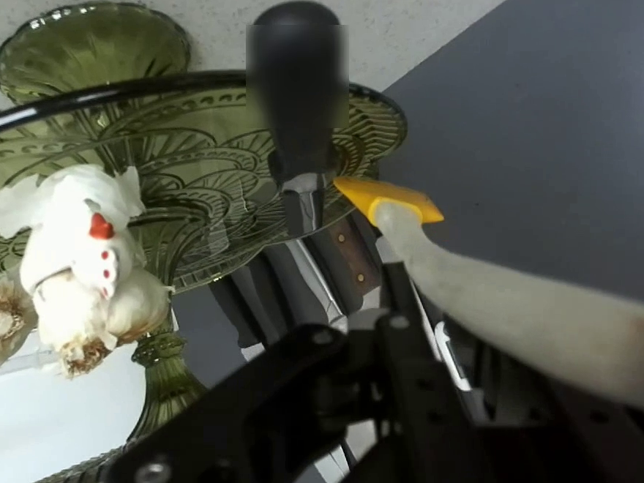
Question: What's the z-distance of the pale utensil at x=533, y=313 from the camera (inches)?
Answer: 4.7 in.

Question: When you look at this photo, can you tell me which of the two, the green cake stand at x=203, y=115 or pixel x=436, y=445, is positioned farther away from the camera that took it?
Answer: The green cake stand at x=203, y=115.

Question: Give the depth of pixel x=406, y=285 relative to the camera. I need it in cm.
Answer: 14.6 cm.

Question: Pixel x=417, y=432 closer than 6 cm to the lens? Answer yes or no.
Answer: No.

